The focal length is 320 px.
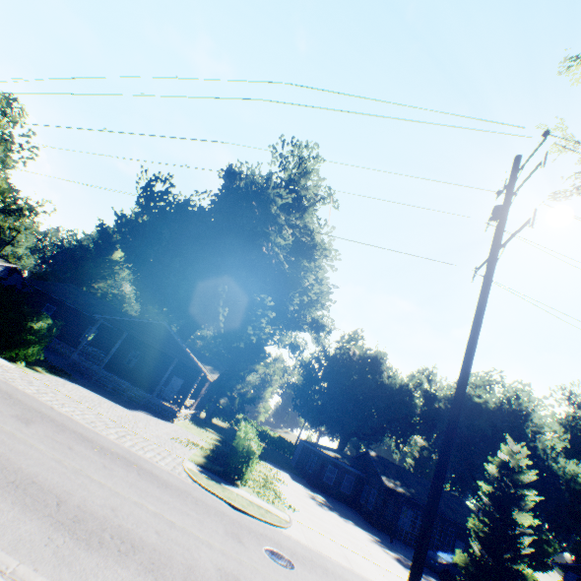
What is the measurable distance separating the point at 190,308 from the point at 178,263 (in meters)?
8.25

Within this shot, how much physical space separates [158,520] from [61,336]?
2969 cm

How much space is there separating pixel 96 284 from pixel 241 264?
28.8 metres

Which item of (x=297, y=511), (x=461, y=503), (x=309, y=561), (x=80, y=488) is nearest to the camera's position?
(x=80, y=488)

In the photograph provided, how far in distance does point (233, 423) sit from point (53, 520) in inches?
2142

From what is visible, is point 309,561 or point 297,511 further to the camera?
point 297,511

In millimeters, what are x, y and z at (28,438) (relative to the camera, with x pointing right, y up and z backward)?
(-7807, -4400, -9522)

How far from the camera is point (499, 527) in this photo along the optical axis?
17768mm

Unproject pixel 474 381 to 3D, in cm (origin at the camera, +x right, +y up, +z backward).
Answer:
(2521, -1247, -4323)

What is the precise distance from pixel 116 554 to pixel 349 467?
103 feet

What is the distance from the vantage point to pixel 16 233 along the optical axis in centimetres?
5696

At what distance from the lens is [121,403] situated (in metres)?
22.9

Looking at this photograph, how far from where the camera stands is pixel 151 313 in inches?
3108

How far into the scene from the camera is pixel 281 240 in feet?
105

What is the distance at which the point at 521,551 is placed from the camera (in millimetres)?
17291

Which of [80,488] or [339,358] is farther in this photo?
[339,358]

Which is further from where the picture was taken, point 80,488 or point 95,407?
point 95,407

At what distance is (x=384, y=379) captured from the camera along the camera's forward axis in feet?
172

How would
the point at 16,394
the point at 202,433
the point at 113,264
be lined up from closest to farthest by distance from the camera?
the point at 16,394
the point at 202,433
the point at 113,264

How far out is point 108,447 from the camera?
40.5 feet

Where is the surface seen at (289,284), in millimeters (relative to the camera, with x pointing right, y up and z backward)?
(-200, 899, -42495)

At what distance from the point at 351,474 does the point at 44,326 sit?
1203 inches

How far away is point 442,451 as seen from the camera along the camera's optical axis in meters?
5.36
